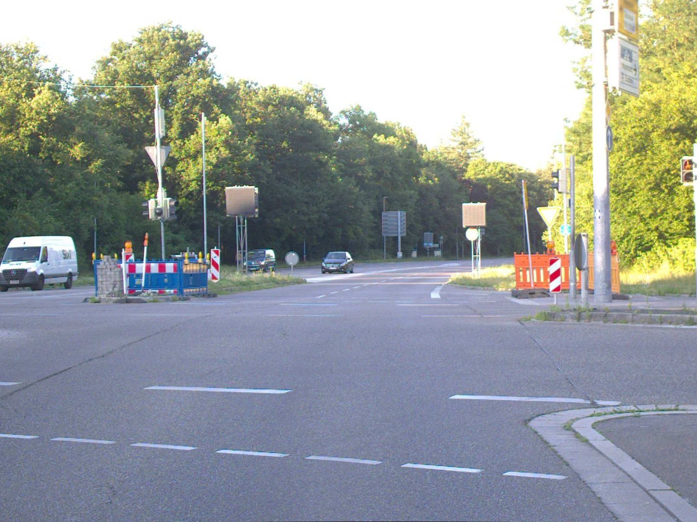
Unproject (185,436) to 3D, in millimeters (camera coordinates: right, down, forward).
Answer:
(-1206, 1300, 11101)

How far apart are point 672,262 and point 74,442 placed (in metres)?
50.1

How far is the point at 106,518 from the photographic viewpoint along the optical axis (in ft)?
26.4

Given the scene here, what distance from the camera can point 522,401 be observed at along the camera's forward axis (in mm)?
12993

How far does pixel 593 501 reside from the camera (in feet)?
27.6

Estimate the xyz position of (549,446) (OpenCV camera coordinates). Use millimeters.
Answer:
(1405, 1294, 10441)

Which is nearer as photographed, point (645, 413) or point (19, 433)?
point (19, 433)

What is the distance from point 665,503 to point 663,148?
54137 millimetres

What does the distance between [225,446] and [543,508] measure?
310cm

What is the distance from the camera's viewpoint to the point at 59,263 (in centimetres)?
7097

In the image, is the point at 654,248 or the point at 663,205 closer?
the point at 663,205

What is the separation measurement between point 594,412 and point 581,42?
68.7m

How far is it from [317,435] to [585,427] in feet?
6.86

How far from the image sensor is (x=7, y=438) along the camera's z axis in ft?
36.6

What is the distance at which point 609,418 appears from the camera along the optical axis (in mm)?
11986

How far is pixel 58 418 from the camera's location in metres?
12.4

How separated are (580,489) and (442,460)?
4.52 feet

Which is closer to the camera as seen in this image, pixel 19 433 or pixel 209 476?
pixel 209 476

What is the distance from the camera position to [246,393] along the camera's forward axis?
1393cm

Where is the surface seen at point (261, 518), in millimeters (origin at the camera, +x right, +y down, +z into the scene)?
(-465, 1365, 7963)

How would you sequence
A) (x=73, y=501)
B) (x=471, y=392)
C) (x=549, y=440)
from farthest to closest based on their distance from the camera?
(x=471, y=392) > (x=549, y=440) > (x=73, y=501)

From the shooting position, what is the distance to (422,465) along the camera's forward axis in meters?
9.69

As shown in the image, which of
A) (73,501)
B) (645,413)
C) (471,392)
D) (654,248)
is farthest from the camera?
(654,248)
